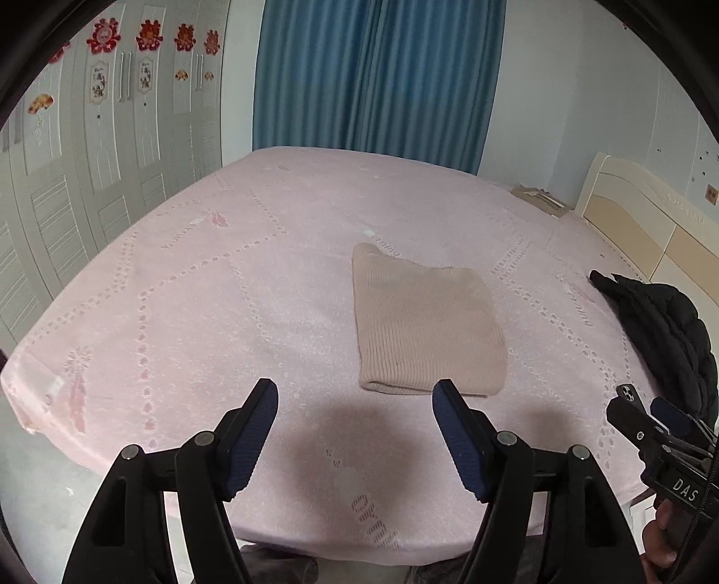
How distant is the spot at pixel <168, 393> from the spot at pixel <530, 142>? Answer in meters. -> 2.706 meters
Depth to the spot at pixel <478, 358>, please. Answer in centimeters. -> 31.1 centimeters
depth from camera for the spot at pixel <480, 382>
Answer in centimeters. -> 30.2 centimeters
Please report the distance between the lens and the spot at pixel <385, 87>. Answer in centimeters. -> 155.3 centimeters
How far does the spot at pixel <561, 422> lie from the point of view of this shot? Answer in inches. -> 11.7 inches
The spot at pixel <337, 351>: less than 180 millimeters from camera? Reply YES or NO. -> NO
